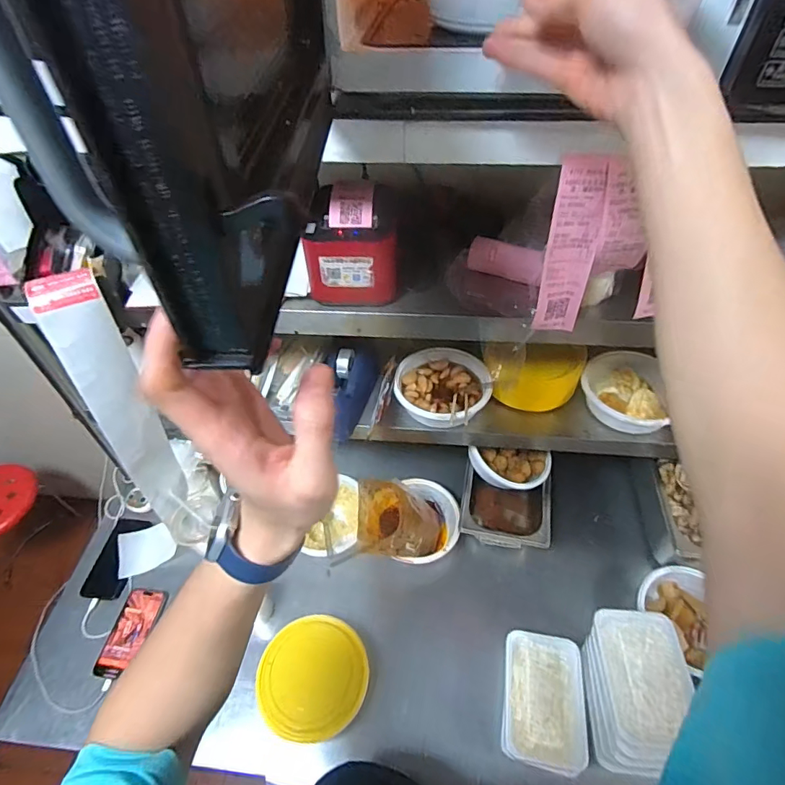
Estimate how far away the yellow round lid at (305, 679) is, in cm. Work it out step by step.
Edges: (312, 615), (312, 744)
True size ≈ 20.1 cm
Size in the image = 744 − 615 = 129 px
Focal length ≈ 470 px
Distance from the camera = focal length × true size ÷ size in the image = 470 × 20.1 ÷ 129 = 73.2 cm
